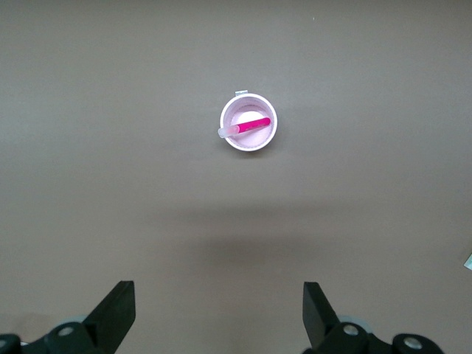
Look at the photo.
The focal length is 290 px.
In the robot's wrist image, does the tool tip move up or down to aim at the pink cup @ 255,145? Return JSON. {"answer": "up"}
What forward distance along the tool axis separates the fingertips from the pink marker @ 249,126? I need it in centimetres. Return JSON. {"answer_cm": 33.2}
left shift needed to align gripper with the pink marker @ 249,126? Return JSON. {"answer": false}
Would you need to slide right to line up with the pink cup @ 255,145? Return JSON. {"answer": true}
